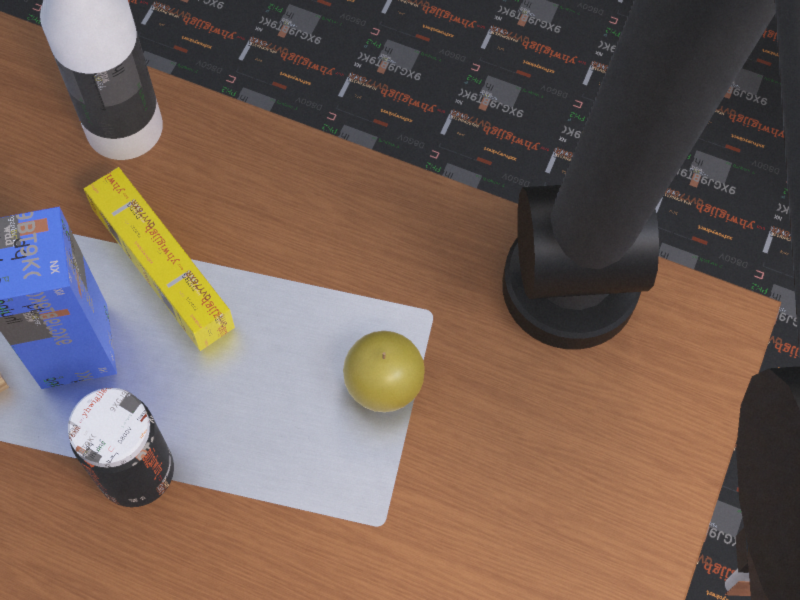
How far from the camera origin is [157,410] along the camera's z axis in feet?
3.76

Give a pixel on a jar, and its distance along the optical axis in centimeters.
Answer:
(121, 447), 99.3 centimeters

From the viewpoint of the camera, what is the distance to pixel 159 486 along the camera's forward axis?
3.569 ft

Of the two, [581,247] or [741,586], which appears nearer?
[741,586]

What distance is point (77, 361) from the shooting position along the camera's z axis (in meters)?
1.11

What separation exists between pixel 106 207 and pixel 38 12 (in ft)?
3.75

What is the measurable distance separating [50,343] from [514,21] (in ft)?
4.37

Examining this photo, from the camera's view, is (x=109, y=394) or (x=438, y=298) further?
(x=438, y=298)

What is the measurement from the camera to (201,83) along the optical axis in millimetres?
2133

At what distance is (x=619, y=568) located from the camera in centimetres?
109.5

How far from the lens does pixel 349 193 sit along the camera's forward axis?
1238 mm

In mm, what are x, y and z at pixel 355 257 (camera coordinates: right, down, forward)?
(-42, -40, 1210)

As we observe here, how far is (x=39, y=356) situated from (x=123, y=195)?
7.17 inches

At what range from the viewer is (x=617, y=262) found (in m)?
1.06

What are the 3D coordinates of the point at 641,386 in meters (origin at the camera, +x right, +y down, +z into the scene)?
(0.220, 0.079, 1.162)

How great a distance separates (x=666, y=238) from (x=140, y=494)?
1182 mm

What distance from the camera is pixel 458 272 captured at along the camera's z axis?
1206 millimetres

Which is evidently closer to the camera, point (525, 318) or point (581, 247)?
point (581, 247)
